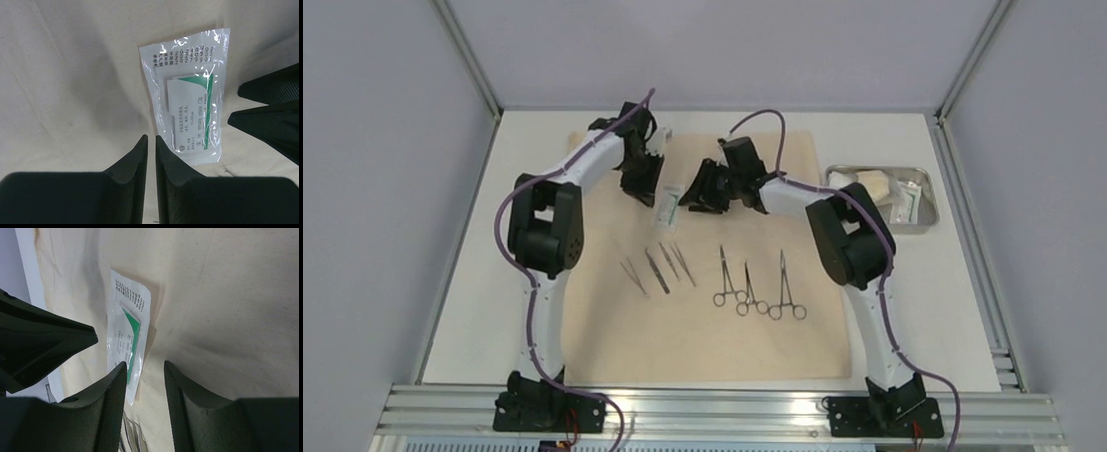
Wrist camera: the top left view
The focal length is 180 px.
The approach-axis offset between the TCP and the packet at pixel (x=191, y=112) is 2.0 centimetres.
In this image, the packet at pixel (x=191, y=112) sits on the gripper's right.
